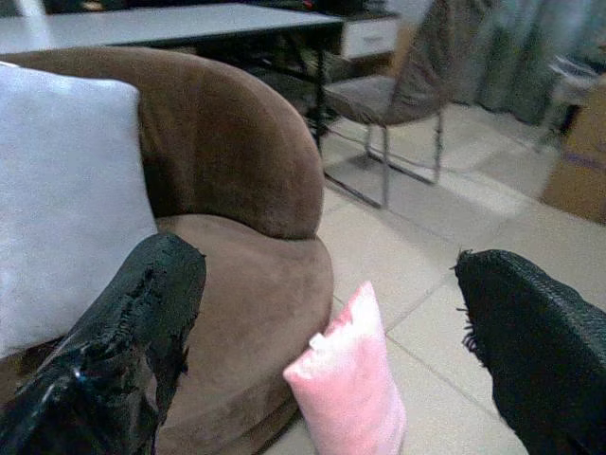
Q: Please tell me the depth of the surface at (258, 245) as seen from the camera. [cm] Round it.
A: 84 centimeters.
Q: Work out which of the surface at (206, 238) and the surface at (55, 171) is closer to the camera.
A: The surface at (55, 171).
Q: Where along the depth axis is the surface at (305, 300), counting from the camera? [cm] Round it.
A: 73 centimeters.
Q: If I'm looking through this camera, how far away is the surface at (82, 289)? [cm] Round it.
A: 55 centimeters.
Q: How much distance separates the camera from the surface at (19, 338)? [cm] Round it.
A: 52 centimeters.
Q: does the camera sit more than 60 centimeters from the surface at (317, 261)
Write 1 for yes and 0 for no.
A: 1
